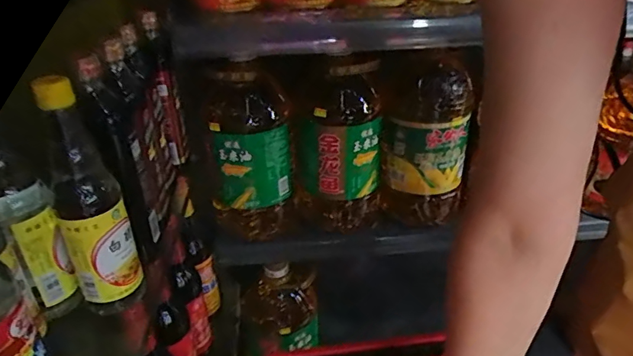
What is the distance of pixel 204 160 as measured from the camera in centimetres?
78.9

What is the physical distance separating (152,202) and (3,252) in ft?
0.638

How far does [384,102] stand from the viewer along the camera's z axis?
78.2 centimetres

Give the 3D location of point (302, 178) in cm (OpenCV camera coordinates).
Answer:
(-2.5, 0.1, 83.6)

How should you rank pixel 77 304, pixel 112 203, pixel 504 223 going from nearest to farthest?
pixel 504 223, pixel 112 203, pixel 77 304

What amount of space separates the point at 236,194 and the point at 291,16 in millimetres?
305

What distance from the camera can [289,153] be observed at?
794 mm

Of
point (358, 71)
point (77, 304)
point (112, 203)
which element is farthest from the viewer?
point (358, 71)

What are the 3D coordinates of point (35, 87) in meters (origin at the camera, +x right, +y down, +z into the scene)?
(-0.224, -0.072, 0.368)

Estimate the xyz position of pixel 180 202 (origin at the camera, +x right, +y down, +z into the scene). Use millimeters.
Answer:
(-214, 39, 724)

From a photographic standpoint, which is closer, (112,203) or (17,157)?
(17,157)

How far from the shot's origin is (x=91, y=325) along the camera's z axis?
482mm

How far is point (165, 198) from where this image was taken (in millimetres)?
609

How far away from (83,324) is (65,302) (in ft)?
0.096

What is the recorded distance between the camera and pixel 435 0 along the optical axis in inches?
26.26

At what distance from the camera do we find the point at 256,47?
0.714m

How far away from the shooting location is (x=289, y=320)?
36.04 inches

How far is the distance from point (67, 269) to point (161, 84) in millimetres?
282

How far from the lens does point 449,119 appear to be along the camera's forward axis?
0.775m

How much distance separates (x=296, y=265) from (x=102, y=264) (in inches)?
20.00

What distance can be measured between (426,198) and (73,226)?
61.1 cm

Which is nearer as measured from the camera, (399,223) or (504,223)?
(504,223)

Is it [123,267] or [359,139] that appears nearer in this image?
[123,267]
